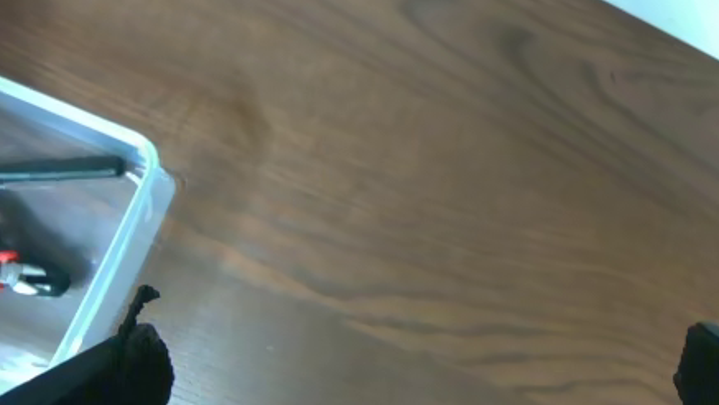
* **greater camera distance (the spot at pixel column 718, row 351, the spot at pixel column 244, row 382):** the spot at pixel column 244, row 382
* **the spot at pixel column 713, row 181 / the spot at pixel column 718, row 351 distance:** 45.6 cm
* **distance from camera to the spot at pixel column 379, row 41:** 44.0 cm
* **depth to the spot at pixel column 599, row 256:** 43.2 cm
